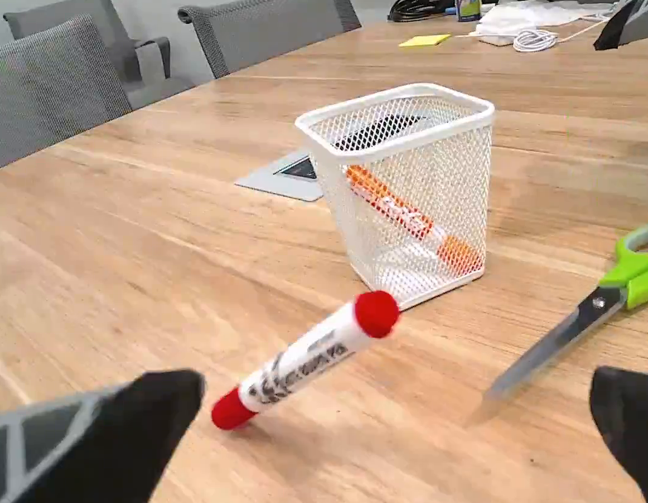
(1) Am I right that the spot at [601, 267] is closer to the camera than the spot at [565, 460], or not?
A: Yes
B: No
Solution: B
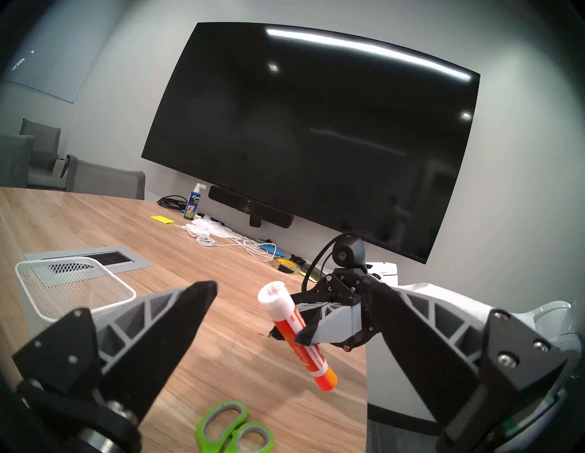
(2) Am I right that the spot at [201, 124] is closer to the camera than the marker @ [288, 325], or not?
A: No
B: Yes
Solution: A
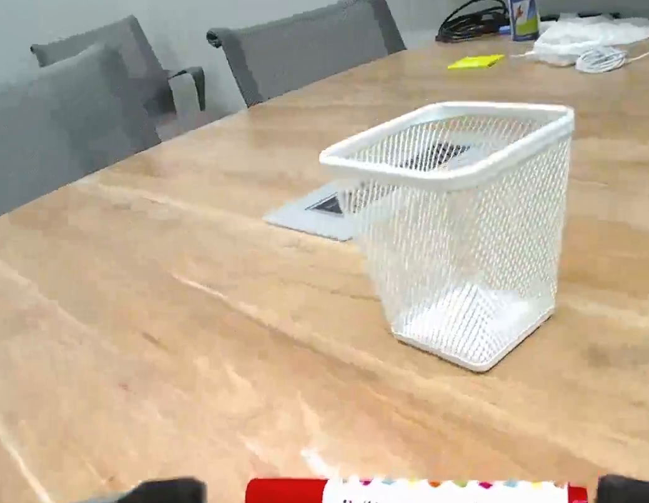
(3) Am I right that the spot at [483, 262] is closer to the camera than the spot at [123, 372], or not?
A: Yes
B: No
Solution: A
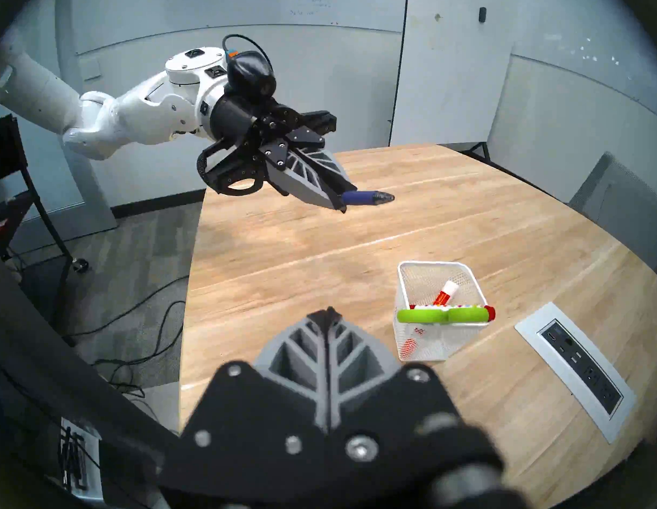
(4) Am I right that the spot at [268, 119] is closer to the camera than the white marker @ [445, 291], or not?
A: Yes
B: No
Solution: A
